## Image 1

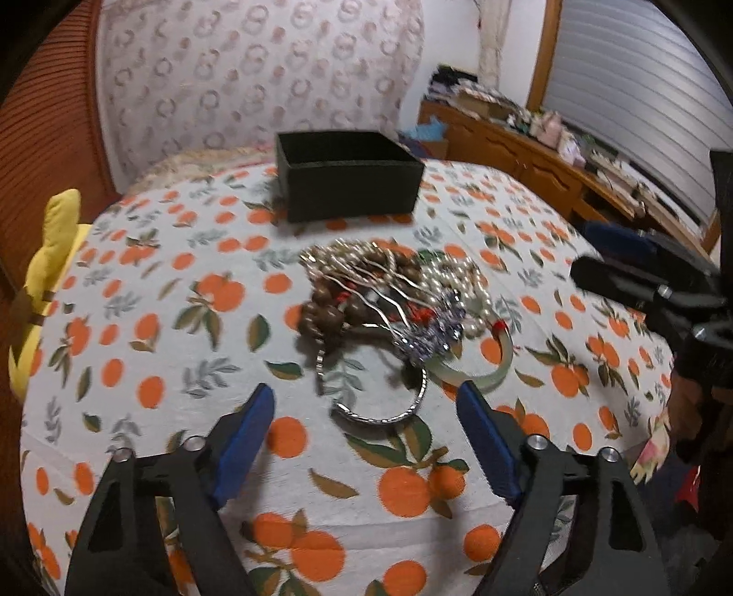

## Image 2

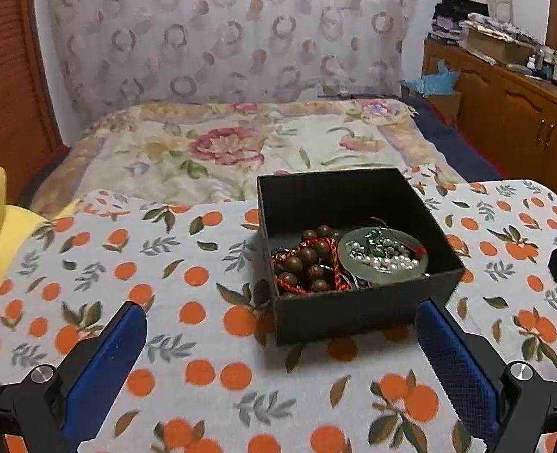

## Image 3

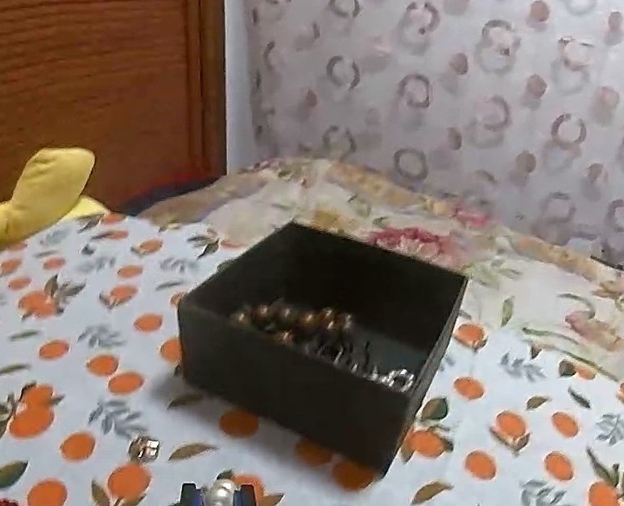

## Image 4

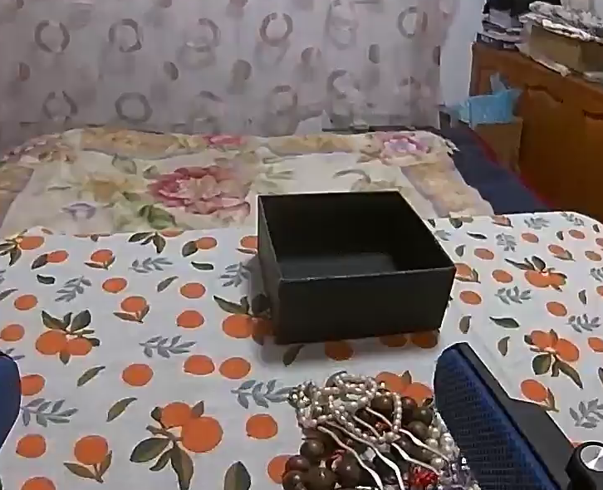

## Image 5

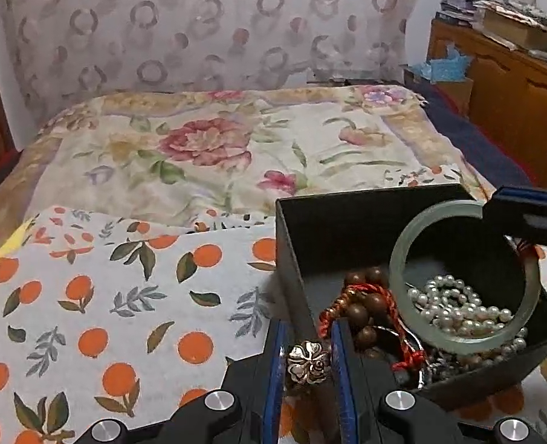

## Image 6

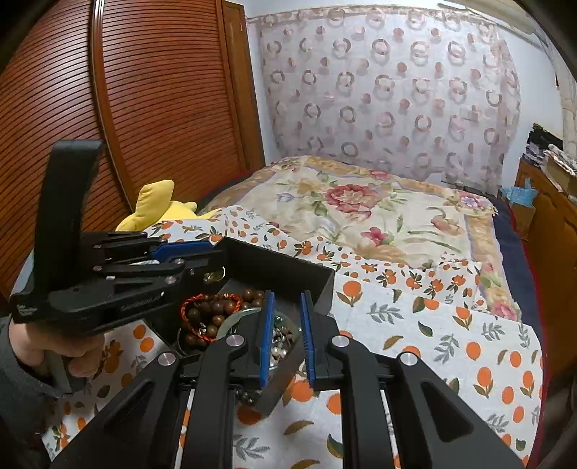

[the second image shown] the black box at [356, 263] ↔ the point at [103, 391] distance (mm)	192
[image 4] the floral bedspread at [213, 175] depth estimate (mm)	1315
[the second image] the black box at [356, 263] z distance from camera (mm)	236
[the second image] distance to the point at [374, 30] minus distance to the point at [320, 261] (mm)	1518
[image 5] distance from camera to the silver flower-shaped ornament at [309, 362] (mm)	121
